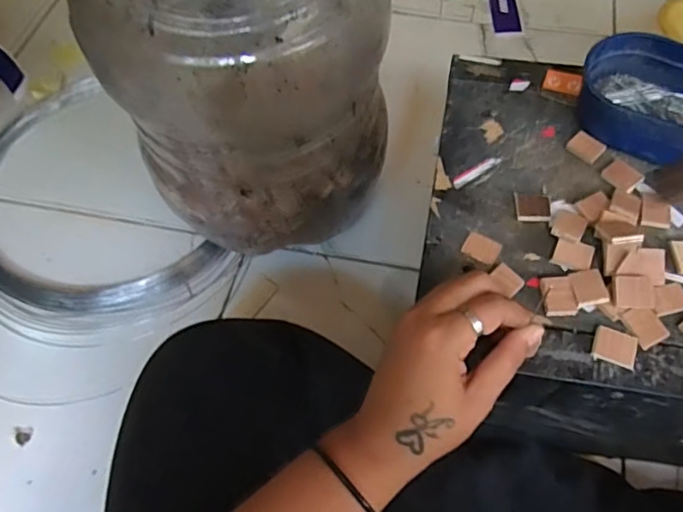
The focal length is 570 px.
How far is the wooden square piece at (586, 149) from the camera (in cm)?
43.5
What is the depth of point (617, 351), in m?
0.352
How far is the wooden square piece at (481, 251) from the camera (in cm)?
39.5
